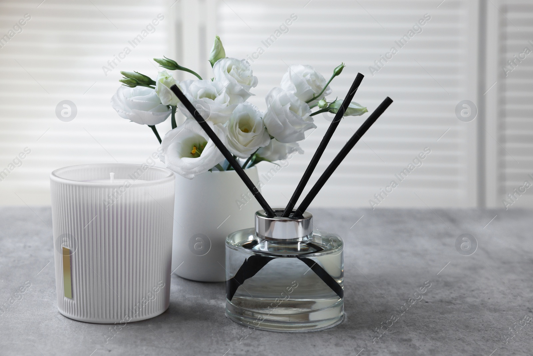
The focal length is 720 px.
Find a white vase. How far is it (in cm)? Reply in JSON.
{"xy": [209, 221], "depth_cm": 59.0}
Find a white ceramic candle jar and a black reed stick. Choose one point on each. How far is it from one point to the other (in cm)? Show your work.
White ceramic candle jar: at (112, 241), depth ≈ 50.6 cm
Black reed stick: at (323, 145), depth ≈ 52.5 cm
Gap in the image plane ≈ 16.5 cm
Depth gap = 52.5 - 50.6 = 1.9 cm
Straight-line distance = sqrt(gap in the image plane^2 + depth gap^2) = sqrt(16.5^2 + 1.9^2) = 16.6 cm
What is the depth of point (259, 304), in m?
0.515
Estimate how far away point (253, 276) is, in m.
0.513
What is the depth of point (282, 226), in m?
0.515
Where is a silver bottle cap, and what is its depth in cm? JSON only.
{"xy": [283, 227], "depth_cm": 51.5}
